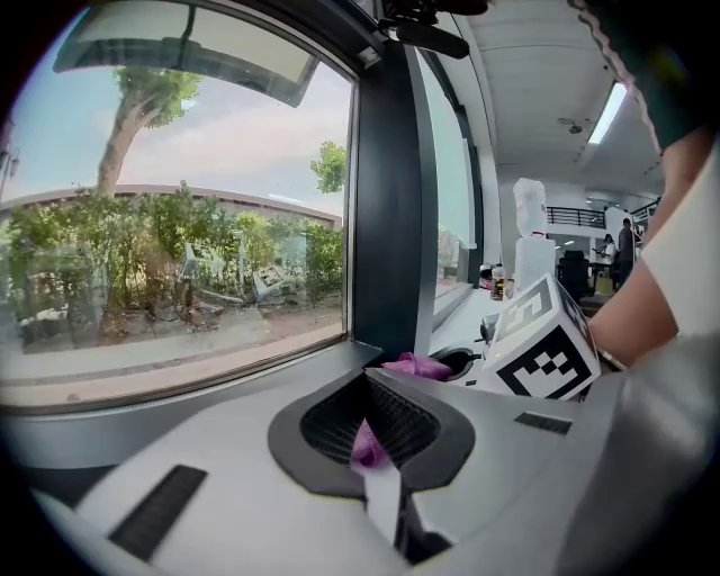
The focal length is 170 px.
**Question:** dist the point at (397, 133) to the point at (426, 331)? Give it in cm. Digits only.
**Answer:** 30.5

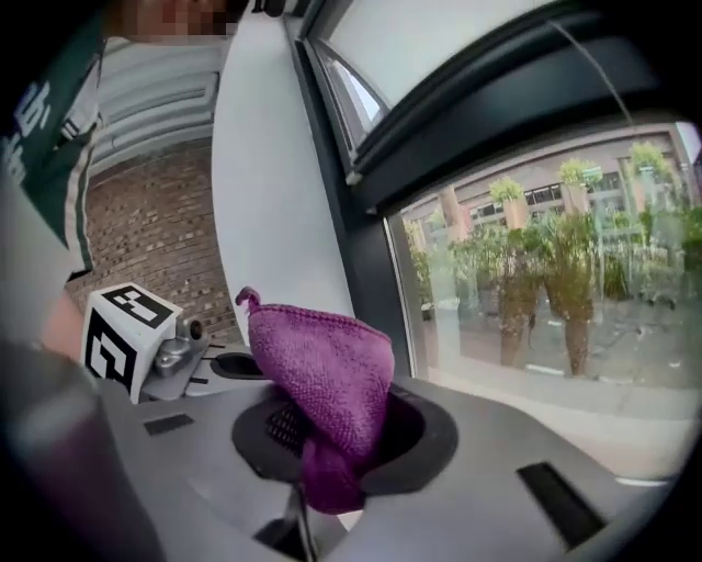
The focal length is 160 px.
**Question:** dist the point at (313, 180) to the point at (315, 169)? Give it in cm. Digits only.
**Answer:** 3.1

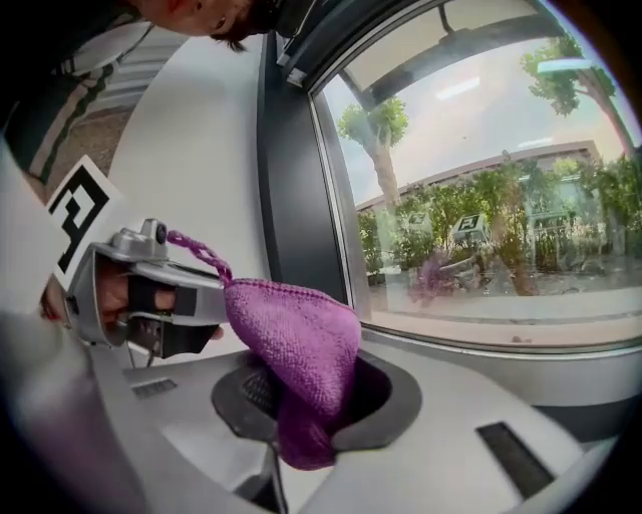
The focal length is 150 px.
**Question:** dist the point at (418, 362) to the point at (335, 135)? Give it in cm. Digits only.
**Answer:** 40.4

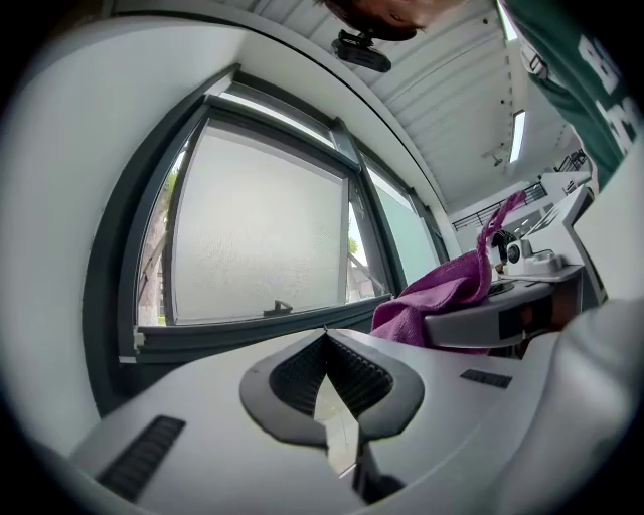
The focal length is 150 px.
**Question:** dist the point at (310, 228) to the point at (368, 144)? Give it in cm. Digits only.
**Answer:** 134.0

